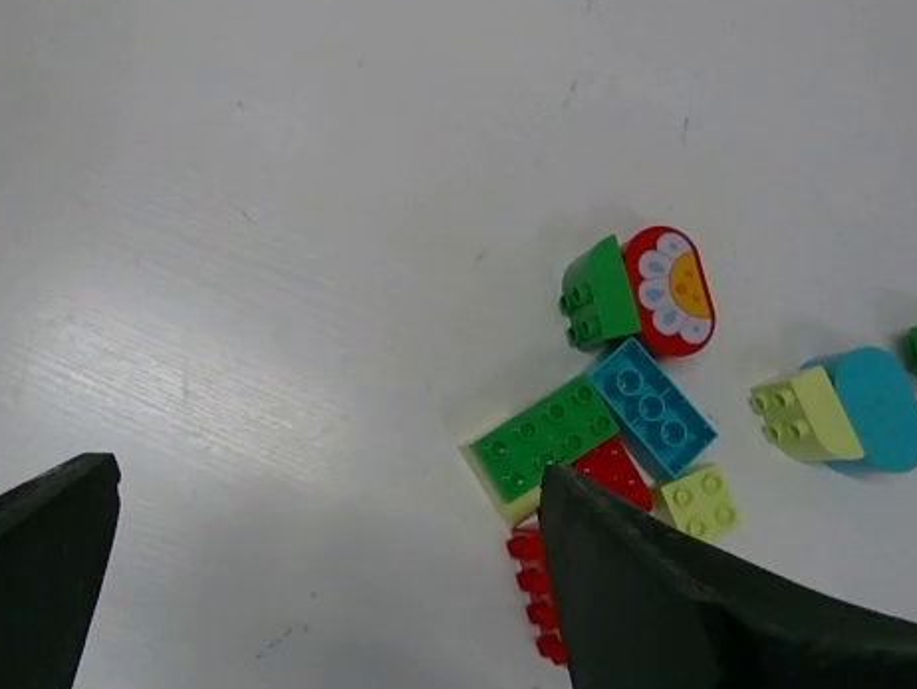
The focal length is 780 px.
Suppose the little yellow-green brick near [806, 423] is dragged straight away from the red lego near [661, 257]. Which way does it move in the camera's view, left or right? right
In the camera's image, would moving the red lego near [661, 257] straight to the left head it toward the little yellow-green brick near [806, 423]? no
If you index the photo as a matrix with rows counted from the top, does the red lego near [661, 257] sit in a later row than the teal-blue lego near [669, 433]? no
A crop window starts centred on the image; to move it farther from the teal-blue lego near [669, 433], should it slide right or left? left
